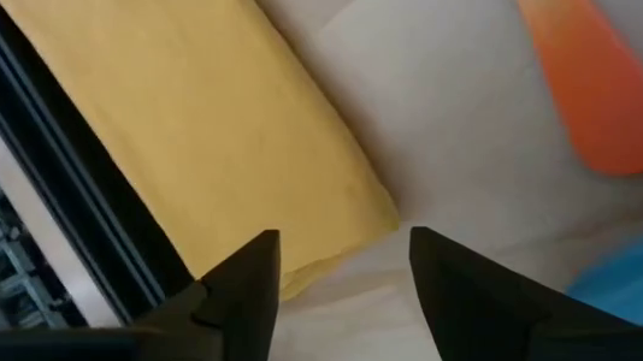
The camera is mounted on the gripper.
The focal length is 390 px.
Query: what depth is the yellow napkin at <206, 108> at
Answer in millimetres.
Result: 157
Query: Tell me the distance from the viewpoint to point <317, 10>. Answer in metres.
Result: 0.127
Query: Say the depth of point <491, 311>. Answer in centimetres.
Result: 6.9
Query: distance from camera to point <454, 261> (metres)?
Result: 0.083
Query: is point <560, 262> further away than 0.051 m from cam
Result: Yes.
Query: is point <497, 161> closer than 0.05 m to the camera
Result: No.
